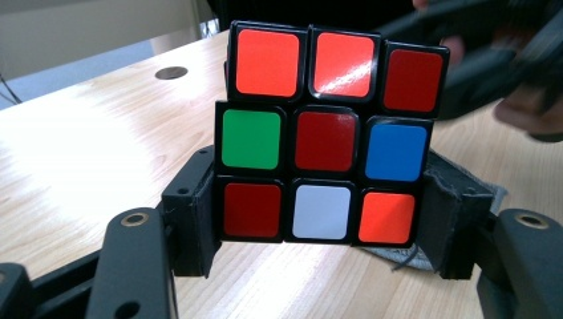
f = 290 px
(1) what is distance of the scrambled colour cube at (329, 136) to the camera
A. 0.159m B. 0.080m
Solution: B
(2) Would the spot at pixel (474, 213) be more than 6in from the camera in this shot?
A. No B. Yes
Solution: A
